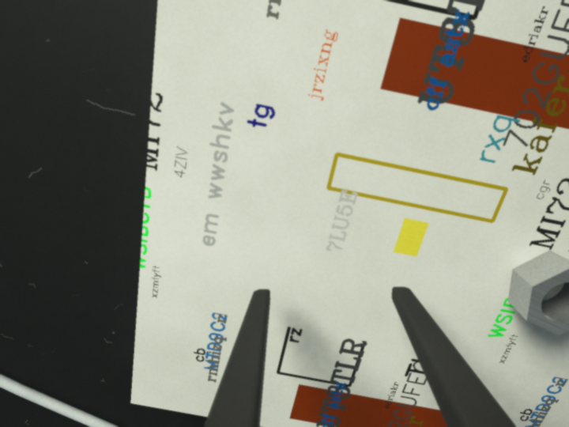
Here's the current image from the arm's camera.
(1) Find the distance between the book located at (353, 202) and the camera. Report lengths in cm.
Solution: 10.4 cm
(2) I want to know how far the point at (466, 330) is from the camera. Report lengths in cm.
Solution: 11.8 cm
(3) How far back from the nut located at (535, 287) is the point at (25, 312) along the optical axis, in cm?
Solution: 4.5 cm
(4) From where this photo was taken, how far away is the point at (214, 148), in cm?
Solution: 10.0 cm
